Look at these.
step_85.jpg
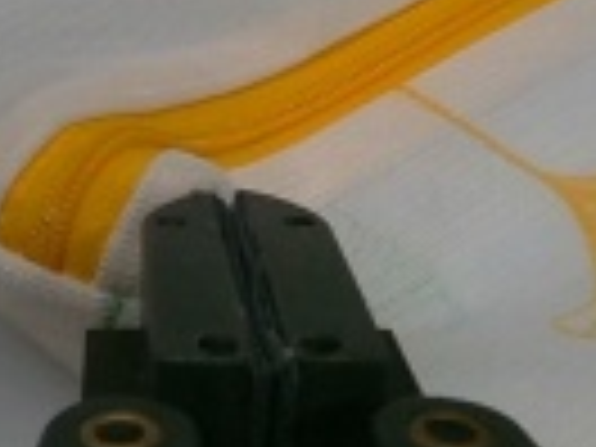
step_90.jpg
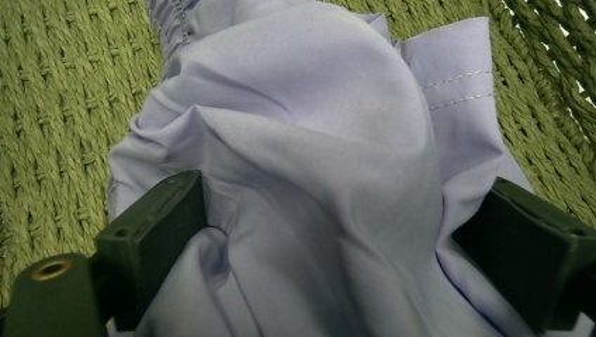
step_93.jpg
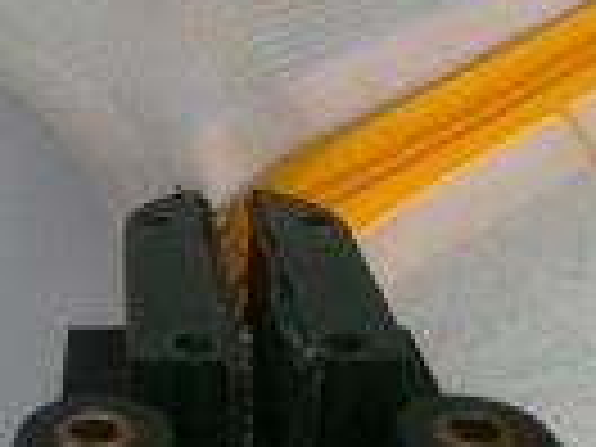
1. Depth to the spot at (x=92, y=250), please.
169 millimetres
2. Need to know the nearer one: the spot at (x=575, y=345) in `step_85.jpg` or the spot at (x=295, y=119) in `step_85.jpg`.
The spot at (x=575, y=345) in `step_85.jpg`
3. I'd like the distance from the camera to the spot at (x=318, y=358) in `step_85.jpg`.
77 millimetres
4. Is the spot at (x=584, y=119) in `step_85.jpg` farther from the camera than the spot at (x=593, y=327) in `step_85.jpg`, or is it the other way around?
The spot at (x=584, y=119) in `step_85.jpg`
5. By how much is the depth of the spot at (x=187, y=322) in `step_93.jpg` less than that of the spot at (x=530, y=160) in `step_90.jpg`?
52 millimetres
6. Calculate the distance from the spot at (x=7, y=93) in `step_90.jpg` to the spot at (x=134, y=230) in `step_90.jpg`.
142 millimetres
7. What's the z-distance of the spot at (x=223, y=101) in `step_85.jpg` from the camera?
130 millimetres
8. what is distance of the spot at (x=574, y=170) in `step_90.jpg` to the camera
132 millimetres
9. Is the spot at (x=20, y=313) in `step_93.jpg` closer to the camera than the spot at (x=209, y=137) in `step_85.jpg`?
Nope
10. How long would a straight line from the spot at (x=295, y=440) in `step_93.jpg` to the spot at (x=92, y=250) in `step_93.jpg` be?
96 millimetres
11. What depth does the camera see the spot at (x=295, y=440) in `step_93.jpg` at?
80 millimetres
